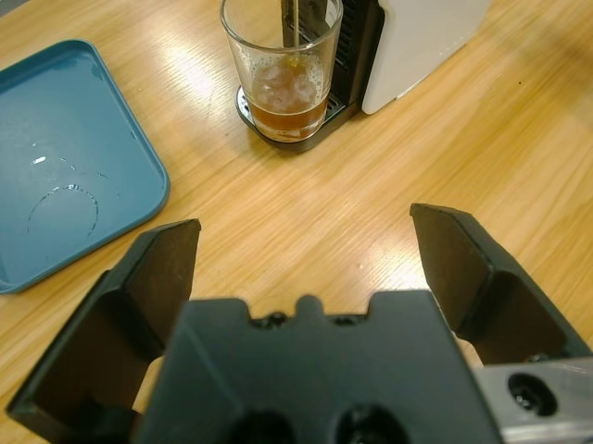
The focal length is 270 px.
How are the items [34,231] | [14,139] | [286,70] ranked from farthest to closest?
[14,139] → [34,231] → [286,70]

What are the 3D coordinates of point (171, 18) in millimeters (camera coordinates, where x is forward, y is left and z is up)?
(308, 149, 253)

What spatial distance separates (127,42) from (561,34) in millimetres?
509

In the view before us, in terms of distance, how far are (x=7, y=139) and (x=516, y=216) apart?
478mm

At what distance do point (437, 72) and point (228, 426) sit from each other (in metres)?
0.359

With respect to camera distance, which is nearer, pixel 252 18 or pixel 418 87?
pixel 252 18

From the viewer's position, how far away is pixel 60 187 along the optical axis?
240 mm

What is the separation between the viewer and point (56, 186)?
240 mm

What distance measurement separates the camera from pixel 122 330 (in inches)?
2.98

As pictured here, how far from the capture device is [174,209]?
0.779 ft

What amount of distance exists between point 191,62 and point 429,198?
27.8 centimetres

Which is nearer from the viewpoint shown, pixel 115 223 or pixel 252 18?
pixel 252 18

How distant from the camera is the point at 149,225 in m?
0.232

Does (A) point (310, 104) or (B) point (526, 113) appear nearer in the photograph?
(A) point (310, 104)

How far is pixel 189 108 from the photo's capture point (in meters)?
0.270

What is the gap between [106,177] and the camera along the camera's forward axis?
0.244m

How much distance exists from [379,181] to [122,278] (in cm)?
22.1

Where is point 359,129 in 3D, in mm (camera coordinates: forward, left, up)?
(266, -55, 107)

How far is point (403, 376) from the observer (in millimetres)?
44

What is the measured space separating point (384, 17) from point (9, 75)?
37.1 centimetres

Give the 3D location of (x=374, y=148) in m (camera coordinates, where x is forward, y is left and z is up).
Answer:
(0.260, -0.068, 0.087)

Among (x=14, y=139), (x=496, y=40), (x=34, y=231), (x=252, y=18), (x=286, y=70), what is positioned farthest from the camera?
(x=496, y=40)

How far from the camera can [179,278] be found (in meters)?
0.100
